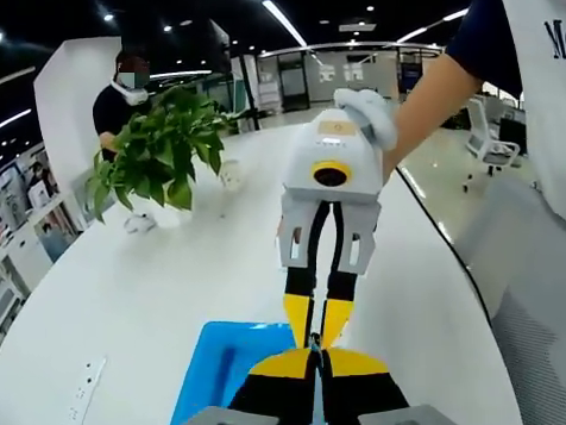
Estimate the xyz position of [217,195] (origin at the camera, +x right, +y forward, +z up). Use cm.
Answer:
(-20.5, 75.8, 5.3)

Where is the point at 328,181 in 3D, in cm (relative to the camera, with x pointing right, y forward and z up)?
(3.1, 17.1, 2.2)

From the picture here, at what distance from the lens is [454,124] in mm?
3701

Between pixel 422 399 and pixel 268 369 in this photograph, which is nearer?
pixel 268 369

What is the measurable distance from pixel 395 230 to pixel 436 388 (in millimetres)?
309

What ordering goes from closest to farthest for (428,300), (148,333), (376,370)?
(376,370) → (428,300) → (148,333)

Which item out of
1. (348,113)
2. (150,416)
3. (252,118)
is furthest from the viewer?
(252,118)

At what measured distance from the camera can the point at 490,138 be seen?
1.460m

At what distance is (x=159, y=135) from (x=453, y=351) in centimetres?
61.6

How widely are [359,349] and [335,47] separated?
6517 millimetres

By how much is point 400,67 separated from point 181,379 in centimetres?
670.3

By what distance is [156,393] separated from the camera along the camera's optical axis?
23.5 cm

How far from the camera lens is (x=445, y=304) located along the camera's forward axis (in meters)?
0.273

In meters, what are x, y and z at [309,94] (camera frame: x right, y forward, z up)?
(0.592, 5.813, 2.979)

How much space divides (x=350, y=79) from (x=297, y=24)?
195.5 centimetres

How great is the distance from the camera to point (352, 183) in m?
0.174

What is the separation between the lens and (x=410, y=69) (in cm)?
486.6

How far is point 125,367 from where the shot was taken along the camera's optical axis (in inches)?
10.72

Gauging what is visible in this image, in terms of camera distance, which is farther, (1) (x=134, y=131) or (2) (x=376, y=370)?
(1) (x=134, y=131)

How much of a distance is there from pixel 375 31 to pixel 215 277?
20.506 feet

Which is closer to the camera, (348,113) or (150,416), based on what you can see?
(348,113)

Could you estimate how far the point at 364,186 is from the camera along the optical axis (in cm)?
17.6

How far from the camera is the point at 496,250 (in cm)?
27.6
